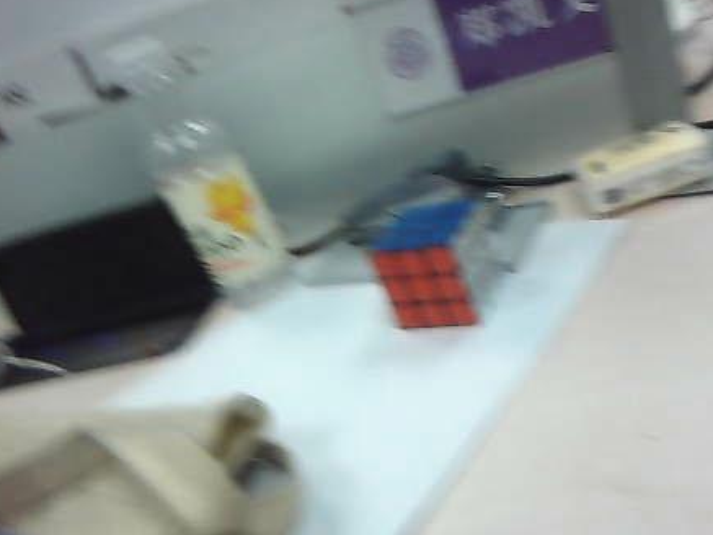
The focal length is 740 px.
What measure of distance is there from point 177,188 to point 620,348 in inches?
13.35

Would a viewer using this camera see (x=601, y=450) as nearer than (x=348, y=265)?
Yes

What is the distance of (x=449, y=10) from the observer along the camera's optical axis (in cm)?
53.4

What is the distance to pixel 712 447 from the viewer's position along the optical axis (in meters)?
0.29

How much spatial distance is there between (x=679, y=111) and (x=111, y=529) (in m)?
0.45

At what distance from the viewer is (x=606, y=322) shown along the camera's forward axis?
395mm

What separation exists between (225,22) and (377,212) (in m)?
0.28

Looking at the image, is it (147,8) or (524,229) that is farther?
(147,8)

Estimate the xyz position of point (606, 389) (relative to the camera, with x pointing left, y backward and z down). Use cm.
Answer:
(-12.0, -34.9, 5.8)

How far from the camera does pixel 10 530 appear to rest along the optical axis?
404 mm

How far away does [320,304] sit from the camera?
1.805 ft

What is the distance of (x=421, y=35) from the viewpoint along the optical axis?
0.55 meters

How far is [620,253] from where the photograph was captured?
1.480 ft

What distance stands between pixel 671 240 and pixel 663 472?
0.628ft

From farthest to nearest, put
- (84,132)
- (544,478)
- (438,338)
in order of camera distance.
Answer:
(84,132) > (438,338) > (544,478)

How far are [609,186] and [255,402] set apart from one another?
27.3cm

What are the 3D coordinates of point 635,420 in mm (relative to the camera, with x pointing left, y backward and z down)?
(-125, -324, 68)

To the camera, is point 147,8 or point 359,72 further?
point 147,8

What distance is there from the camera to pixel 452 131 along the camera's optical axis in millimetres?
582

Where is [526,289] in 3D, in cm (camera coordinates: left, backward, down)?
(-10.6, -45.7, 1.4)

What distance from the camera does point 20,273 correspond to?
71.5cm

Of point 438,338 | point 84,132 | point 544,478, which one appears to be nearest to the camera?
point 544,478

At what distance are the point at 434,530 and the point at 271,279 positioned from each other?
0.31 meters
